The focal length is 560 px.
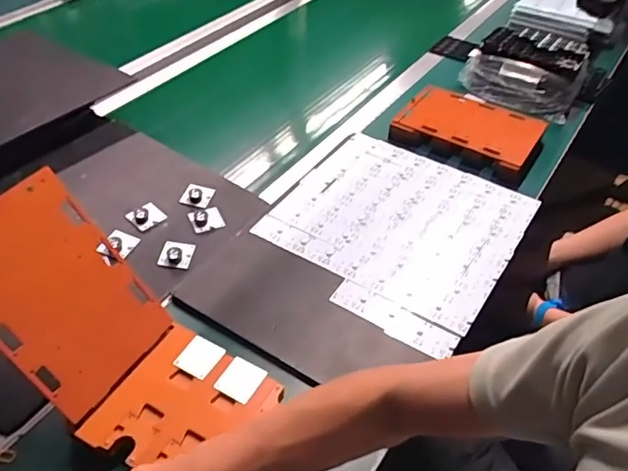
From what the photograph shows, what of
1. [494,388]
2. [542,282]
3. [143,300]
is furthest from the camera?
[542,282]

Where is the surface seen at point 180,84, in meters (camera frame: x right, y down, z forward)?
(-0.354, -0.402, 1.476)

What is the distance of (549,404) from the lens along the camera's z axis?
360mm

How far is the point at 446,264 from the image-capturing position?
0.789 m

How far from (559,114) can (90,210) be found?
0.841 metres

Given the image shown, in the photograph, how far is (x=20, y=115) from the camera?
0.908m

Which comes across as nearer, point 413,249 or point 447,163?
point 413,249

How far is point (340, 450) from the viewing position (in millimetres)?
481

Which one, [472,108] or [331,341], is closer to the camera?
[331,341]

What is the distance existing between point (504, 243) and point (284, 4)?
3.017 feet

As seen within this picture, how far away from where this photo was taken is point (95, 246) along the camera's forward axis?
61.9cm

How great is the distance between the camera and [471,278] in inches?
30.51

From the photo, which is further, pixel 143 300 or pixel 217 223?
pixel 217 223

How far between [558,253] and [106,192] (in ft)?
2.602

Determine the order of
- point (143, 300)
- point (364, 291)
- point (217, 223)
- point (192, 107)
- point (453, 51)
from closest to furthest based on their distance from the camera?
point (143, 300) < point (364, 291) < point (217, 223) < point (453, 51) < point (192, 107)

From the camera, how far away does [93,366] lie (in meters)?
0.610

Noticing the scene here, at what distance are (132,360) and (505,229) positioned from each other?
55.5cm

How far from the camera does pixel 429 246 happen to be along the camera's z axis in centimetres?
81.3

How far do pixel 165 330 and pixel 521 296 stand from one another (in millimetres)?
651

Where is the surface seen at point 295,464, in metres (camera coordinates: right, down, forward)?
(-0.016, 0.197, 0.479)

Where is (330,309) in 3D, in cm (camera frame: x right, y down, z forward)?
(2.2, 10.0, 74.6)

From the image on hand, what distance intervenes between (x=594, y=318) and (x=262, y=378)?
396 millimetres

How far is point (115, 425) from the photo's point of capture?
60.1 centimetres
